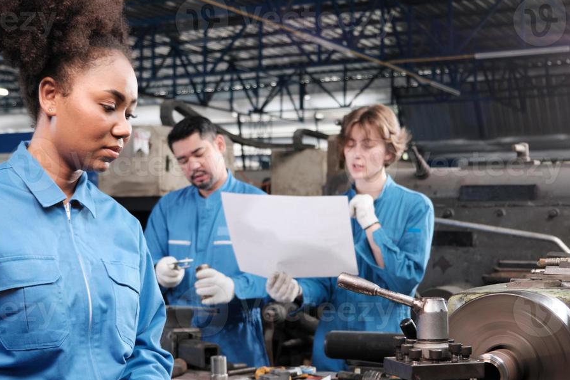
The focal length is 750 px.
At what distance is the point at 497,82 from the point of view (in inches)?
529

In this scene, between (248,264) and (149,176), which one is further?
(149,176)

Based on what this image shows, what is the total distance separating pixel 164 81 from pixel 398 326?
1293cm

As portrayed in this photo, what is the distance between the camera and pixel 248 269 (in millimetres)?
2142

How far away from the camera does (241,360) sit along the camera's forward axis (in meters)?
2.42

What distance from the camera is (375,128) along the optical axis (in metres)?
2.31

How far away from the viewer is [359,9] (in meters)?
10.1

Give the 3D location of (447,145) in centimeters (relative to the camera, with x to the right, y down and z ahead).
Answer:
(251, -70, 1184)

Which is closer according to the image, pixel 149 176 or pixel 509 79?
pixel 149 176

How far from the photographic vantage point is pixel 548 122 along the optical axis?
12912 mm

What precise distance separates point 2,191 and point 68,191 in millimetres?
117

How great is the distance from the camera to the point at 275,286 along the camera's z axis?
6.85 ft

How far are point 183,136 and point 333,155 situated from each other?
174cm

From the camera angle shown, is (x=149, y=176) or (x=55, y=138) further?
(x=149, y=176)

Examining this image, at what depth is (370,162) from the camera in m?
2.33

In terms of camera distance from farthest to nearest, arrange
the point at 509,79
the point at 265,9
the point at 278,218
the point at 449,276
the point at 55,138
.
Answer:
the point at 509,79
the point at 265,9
the point at 449,276
the point at 278,218
the point at 55,138

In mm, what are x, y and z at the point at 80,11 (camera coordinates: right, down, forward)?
(-318, -278, 1154)

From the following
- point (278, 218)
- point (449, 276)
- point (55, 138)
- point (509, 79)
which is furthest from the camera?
point (509, 79)

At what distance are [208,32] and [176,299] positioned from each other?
9562 mm

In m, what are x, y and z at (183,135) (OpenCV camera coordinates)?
(-0.33, -0.18, 2.44)

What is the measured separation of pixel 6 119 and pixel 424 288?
12903mm

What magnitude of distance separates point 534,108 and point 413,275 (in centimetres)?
1159

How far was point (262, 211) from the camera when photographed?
82.2 inches
